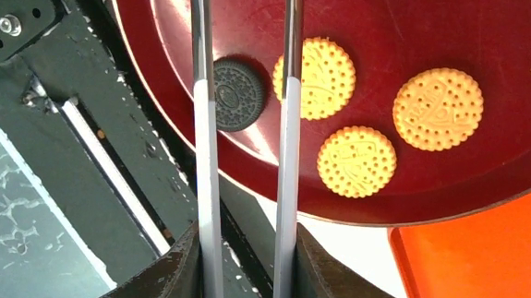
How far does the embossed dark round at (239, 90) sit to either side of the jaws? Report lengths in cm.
0.6 left
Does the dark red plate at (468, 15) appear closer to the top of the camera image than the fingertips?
yes
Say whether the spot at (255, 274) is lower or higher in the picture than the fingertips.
lower
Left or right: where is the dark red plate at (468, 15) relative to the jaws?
right
